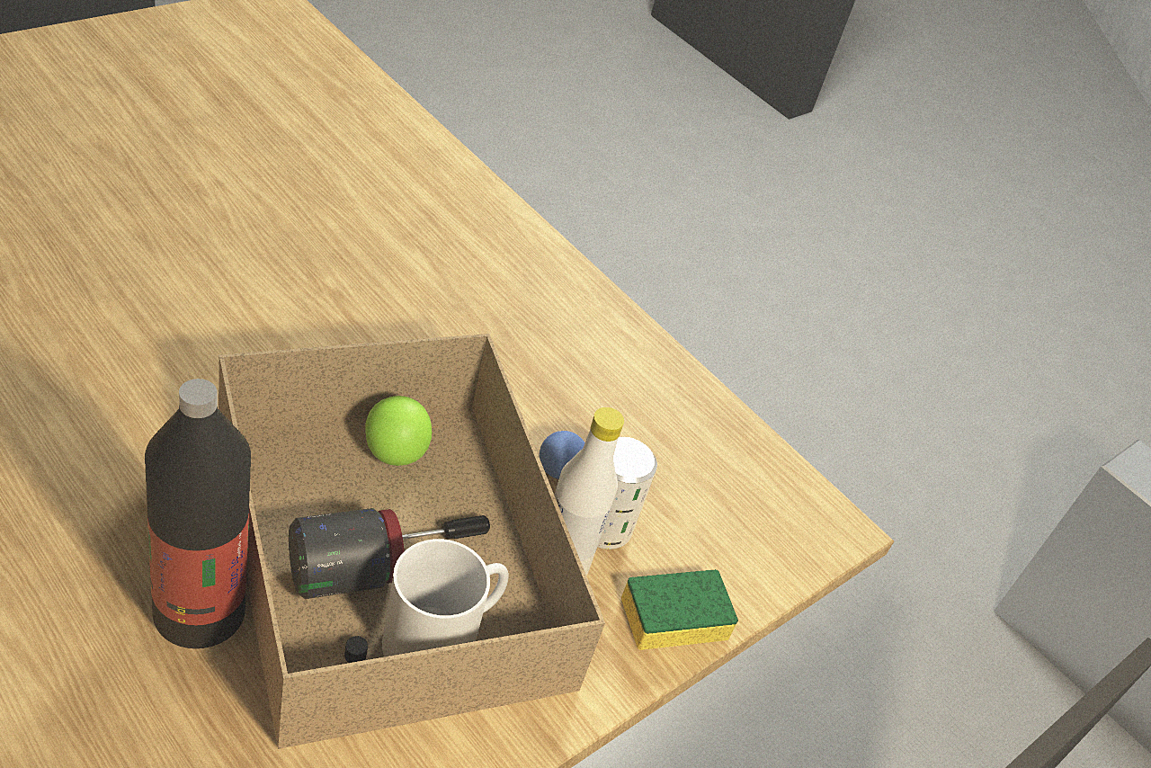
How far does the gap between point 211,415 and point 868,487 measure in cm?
189.9

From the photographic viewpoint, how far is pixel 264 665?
1.199 meters

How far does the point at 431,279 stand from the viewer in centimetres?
167.2

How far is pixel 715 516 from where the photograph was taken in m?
1.475

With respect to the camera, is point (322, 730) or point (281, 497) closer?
point (322, 730)

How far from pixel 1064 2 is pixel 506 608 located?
4263 millimetres

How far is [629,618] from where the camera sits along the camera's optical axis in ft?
4.386

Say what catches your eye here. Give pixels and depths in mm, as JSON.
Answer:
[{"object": "cap", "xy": [356, 649], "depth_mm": 1227}, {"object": "bottle", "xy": [591, 485], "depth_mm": 1258}]

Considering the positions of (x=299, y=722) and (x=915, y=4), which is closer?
(x=299, y=722)

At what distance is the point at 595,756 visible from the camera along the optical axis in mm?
2104

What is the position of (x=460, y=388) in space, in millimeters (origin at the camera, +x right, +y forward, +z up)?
(-135, 1486, -5)

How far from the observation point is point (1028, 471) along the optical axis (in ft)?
9.281

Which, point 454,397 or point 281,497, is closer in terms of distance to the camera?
point 281,497

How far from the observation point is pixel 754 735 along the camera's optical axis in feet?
7.207

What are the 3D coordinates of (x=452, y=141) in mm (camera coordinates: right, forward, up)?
(-186, 1907, 367)

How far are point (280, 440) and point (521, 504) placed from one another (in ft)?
0.935

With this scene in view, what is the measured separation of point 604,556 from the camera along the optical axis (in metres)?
1.400

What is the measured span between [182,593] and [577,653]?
0.373 meters
